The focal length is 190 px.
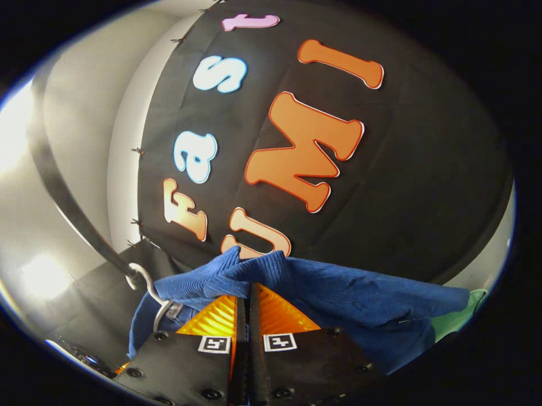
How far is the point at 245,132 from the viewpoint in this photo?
0.606m

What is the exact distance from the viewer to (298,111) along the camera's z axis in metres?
0.521

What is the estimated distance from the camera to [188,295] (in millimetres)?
146

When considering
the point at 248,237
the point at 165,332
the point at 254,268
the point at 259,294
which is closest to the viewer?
the point at 165,332

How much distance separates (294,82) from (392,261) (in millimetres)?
887

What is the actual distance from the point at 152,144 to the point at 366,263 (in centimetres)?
124.3

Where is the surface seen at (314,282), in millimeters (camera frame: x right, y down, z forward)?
(47, 89, 163)

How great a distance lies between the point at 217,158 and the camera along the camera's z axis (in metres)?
0.688

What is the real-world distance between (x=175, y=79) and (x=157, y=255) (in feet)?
3.887

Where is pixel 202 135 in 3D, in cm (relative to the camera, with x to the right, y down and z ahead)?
(-27.4, -32.7, 66.9)

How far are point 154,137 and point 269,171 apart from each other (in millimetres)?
671

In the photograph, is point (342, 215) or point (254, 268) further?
point (342, 215)

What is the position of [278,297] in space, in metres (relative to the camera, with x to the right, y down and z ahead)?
(0.008, 0.077, 0.115)

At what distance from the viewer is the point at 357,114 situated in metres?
0.469

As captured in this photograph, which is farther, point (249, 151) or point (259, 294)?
point (249, 151)

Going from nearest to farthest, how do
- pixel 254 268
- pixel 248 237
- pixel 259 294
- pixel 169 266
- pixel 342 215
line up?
pixel 259 294, pixel 254 268, pixel 342 215, pixel 248 237, pixel 169 266

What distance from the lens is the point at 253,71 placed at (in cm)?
49.4

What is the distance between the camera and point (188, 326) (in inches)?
2.85

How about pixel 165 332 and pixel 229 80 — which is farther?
pixel 229 80

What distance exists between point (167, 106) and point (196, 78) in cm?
22.8

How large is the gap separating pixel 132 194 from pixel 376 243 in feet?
4.580

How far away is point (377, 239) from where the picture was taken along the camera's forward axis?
2.010 ft

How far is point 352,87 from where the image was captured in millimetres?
429
